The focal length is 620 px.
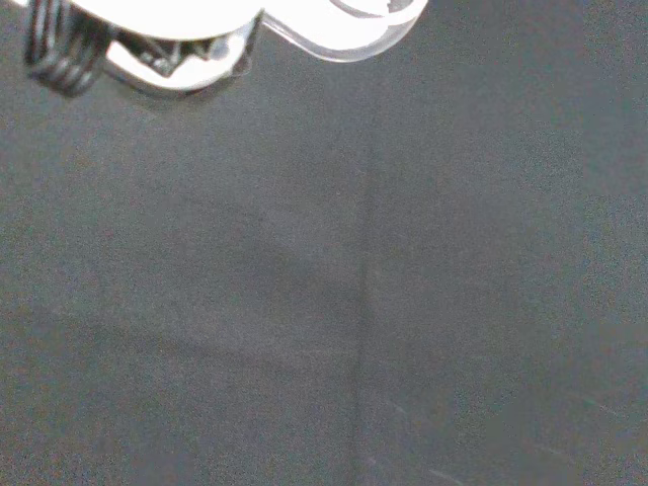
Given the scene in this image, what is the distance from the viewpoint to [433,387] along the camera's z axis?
313 mm

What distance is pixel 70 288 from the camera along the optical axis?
256 mm

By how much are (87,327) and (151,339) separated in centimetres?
2.6

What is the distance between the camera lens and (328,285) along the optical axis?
309mm

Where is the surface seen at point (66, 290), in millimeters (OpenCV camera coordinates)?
(-107, 19, 255)

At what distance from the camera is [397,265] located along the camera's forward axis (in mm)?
332

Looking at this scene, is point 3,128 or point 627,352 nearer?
point 3,128

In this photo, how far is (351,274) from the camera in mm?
317

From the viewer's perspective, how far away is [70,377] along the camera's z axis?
0.800ft

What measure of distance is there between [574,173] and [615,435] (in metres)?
0.172

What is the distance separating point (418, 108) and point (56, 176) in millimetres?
214

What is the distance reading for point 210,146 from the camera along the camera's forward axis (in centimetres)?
30.9

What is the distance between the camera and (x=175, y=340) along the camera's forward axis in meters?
0.266

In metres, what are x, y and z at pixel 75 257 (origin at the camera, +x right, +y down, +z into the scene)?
(-0.105, 0.006, 0.261)

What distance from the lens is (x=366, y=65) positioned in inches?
14.82

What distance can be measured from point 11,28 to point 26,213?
0.304ft

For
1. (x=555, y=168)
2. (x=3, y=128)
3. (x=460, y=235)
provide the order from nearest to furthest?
(x=3, y=128), (x=460, y=235), (x=555, y=168)

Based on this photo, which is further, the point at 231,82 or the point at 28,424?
the point at 231,82

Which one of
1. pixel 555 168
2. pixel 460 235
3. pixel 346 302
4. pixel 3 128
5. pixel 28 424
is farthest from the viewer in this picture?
pixel 555 168

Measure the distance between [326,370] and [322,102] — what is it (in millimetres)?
152

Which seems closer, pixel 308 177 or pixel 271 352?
pixel 271 352

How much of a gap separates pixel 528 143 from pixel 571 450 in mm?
195

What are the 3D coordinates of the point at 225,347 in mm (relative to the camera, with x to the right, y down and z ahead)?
(-45, 46, 274)
